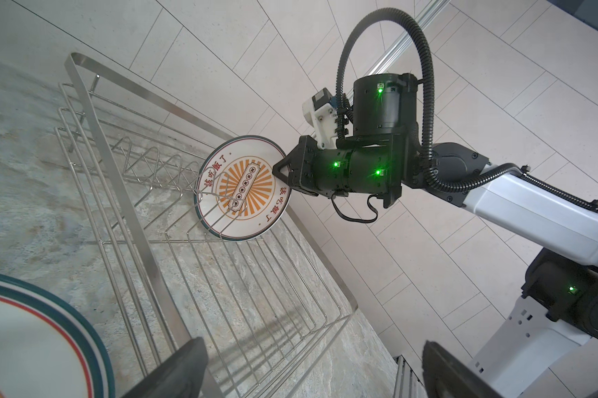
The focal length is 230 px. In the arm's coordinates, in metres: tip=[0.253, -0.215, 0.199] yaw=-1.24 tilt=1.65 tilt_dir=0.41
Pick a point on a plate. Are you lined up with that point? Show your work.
Plate: at (241, 192)
Where the gripper would land if lowered vertically: below the picture
Error right in the picture ≈ -0.078 m
Error up in the picture ≈ 0.326 m
Picture right, in the arm's axes = (cos(yaw), sin(yaw)) = (cos(-1.24), sin(-1.24)) = (0.325, -0.946)
Picture up, in the arm's axes = (-sin(yaw), cos(yaw)) = (0.946, 0.325)
Move = error right · picture right + error up · picture up = -0.078 · (0.325, -0.946) + 0.326 · (0.946, 0.325) = (0.283, 0.180) m
Target = tip + move = (0.253, -0.215) + (0.283, 0.180) = (0.536, -0.035) m
Distance to move = √(0.283² + 0.180²) = 0.335 m
Lined up (within 0.02 m)? 0.335 ≥ 0.02, so no
